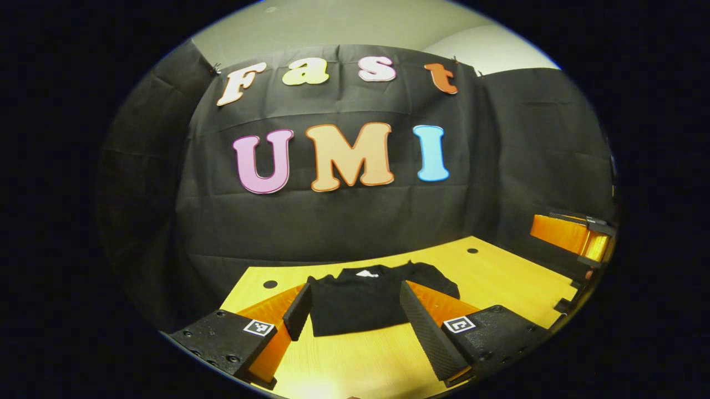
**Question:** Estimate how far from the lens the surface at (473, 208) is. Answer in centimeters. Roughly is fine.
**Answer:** 76 centimeters

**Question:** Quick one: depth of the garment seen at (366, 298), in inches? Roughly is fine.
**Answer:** 17 inches

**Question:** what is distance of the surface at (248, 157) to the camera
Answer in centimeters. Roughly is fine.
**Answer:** 67 centimeters

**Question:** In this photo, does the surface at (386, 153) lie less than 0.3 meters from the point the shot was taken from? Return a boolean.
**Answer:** False

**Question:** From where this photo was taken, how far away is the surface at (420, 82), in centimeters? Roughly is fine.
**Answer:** 67 centimeters

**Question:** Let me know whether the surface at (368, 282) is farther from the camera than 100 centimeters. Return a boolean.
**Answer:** False

